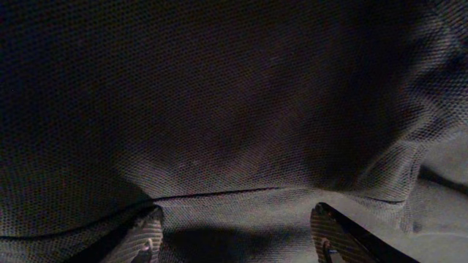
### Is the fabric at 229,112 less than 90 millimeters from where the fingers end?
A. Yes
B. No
A. Yes

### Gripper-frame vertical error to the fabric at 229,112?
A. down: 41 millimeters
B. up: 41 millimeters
B. up: 41 millimeters

